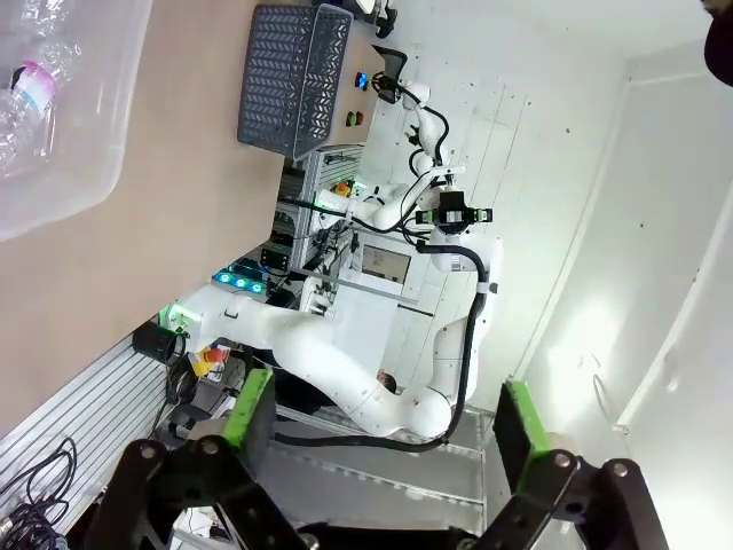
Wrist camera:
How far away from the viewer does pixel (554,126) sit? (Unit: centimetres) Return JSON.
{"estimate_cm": 330.3}

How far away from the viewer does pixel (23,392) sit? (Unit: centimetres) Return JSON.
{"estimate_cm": 36.7}

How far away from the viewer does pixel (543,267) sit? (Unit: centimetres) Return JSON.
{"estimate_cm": 368.5}

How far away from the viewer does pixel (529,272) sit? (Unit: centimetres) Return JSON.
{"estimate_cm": 372.5}

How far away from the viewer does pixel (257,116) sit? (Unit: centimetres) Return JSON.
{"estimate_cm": 72.5}

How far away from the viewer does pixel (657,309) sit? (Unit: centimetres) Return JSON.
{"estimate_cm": 212.9}

